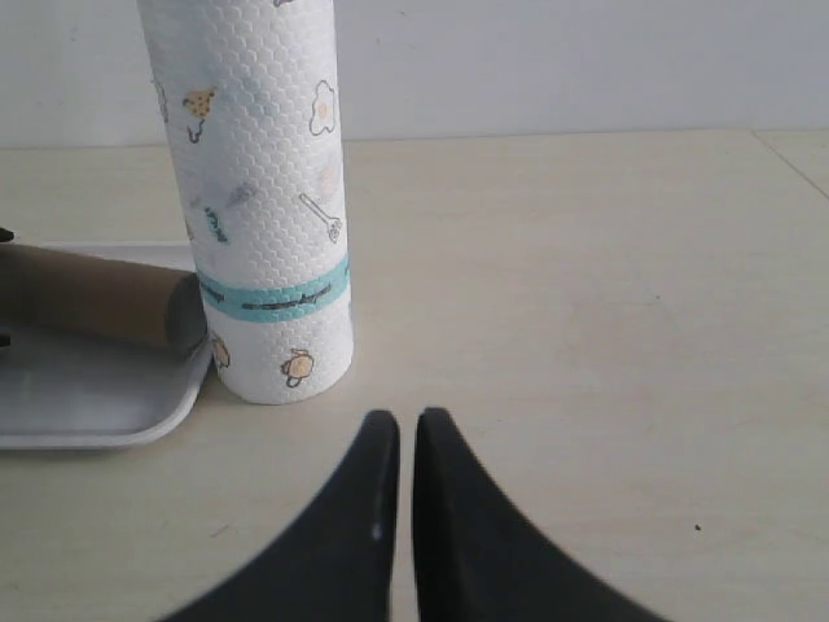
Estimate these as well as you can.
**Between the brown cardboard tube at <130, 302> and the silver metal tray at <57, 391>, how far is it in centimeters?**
6.5

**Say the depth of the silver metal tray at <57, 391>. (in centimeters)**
38.1

